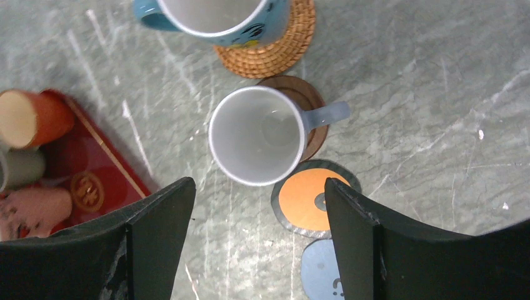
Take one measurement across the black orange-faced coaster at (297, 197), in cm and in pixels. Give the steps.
Real span: about 8.6 cm
Edges: (290, 230), (334, 163)
Span in the image = sqrt((334 - 290)^2 + (230 - 163)^2) = 80 px
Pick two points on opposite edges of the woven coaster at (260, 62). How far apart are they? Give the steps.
Real span: about 9.5 cm
Edges: (230, 69), (315, 19)
Span in the image = sqrt((315 - 230)^2 + (69 - 19)^2) = 99 px
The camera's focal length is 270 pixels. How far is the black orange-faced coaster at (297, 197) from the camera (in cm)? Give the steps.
Distance from the camera = focal length * real span / span in the image = 270 * 8.6 / 80 = 29.0 cm
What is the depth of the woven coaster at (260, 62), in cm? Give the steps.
Distance from the camera = focal length * real span / span in the image = 270 * 9.5 / 99 = 25.9 cm
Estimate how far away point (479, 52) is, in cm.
22.4
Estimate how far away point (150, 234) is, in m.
0.10
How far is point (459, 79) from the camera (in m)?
0.23
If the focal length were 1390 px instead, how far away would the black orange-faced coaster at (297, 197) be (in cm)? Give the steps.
Distance from the camera = focal length * real span / span in the image = 1390 * 8.6 / 80 = 149.4 cm
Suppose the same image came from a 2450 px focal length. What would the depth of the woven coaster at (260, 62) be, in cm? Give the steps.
Distance from the camera = focal length * real span / span in the image = 2450 * 9.5 / 99 = 235.1 cm
